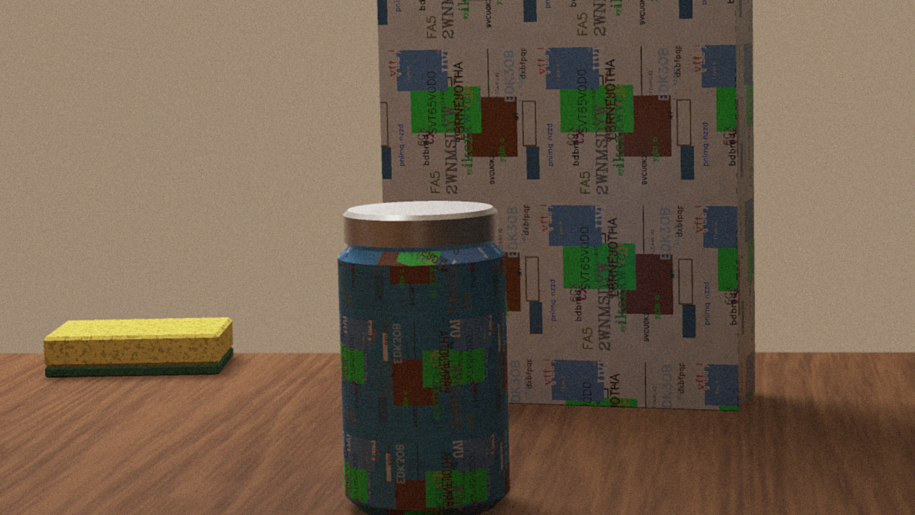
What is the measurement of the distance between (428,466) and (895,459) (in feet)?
0.777

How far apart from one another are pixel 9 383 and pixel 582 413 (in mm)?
348

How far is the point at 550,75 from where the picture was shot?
109.9cm

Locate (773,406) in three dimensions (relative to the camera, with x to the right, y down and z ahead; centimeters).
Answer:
(16.5, 7.8, 110.3)

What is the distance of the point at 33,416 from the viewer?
1123 millimetres

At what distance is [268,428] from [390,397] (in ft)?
0.736

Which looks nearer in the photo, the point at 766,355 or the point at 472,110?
the point at 472,110

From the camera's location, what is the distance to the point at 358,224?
870mm

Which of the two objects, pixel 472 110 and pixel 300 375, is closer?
pixel 472 110

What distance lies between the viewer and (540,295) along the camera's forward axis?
43.90 inches

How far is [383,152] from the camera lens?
1.132 meters

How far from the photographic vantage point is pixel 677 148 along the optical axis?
42.66 inches

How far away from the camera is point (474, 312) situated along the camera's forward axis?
34.15 inches

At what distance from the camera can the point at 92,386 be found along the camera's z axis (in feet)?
3.968

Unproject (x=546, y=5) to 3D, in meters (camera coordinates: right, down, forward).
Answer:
(0.046, -0.130, 1.095)

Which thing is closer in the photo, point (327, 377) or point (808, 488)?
point (808, 488)

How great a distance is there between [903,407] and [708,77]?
0.652ft
